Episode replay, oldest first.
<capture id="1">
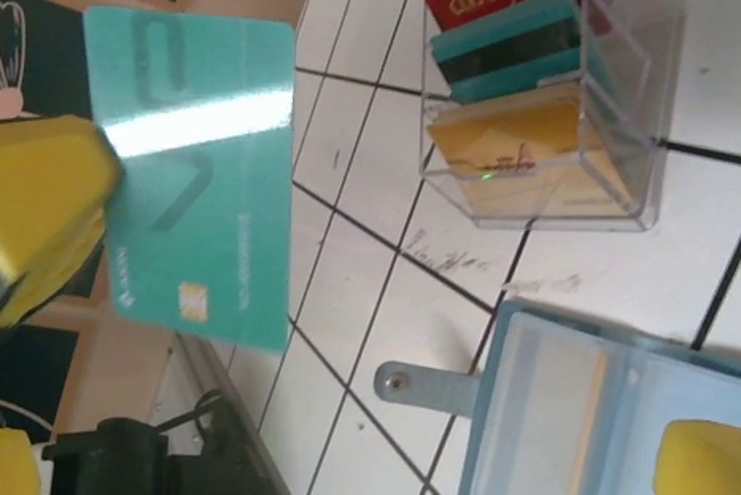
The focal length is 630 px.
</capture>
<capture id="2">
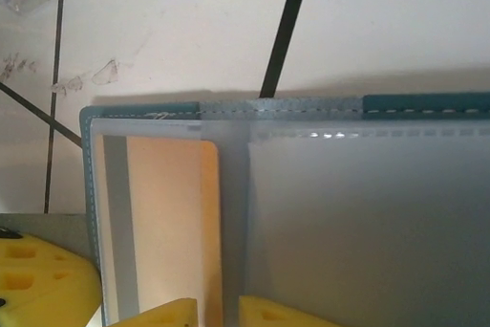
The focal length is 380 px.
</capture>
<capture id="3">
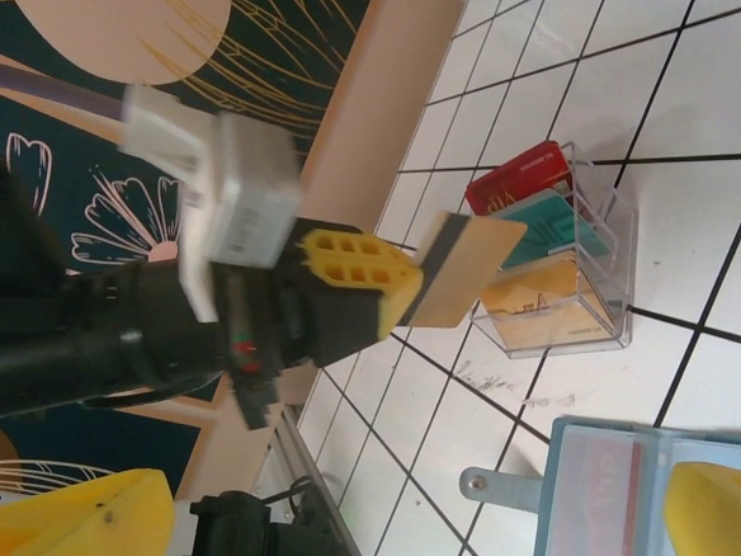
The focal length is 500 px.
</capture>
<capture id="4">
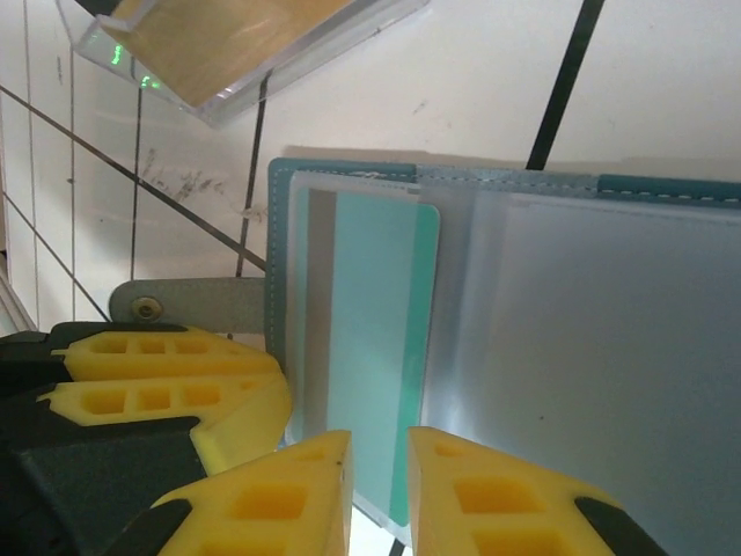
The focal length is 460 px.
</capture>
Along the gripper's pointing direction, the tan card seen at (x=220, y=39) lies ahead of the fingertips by 8 cm.
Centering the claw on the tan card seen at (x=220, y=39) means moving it 5 cm to the left and 8 cm up.
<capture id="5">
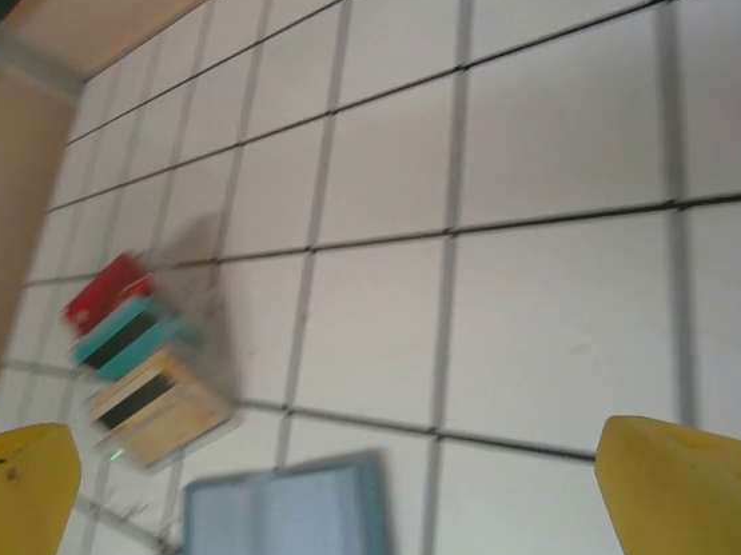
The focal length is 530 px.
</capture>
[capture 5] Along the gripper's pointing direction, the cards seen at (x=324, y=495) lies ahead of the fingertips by 12 cm.
